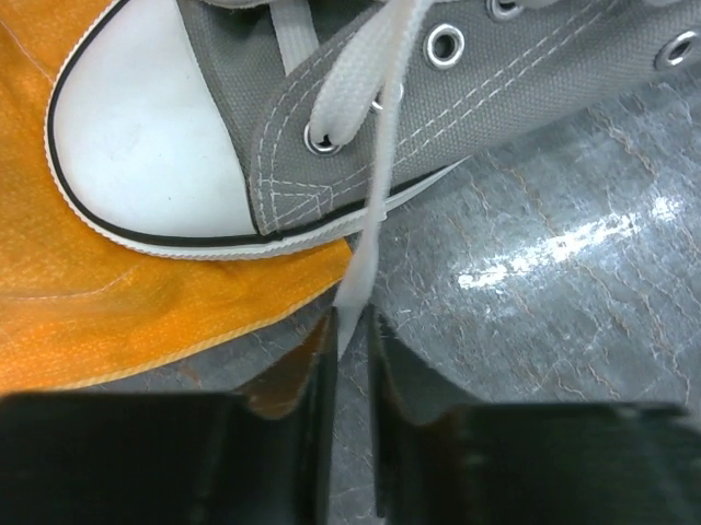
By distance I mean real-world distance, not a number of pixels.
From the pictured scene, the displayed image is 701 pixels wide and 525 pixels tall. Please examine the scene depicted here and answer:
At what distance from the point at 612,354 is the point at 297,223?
116 mm

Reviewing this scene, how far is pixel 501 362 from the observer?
151 mm

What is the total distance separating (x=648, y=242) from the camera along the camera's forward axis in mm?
138

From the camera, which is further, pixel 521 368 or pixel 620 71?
pixel 521 368

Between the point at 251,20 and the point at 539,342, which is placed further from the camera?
the point at 539,342

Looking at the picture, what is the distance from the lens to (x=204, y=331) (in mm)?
146

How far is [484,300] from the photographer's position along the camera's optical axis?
0.147 m

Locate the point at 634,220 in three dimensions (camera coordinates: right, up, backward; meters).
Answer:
(0.090, 0.014, -0.137)

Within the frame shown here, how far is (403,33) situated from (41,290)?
10.9 cm

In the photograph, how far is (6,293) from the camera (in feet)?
0.351

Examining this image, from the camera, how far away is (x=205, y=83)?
0.329ft

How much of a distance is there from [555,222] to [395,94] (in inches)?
3.06

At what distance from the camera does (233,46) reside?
10.0cm

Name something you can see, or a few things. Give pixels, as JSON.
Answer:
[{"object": "white lace", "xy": [377, 186]}]

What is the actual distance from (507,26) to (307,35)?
0.044 meters

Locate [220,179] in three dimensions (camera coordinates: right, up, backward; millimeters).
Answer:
(-33, 21, -105)

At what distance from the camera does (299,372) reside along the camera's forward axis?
9.0 cm

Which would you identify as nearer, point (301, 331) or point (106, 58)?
point (106, 58)
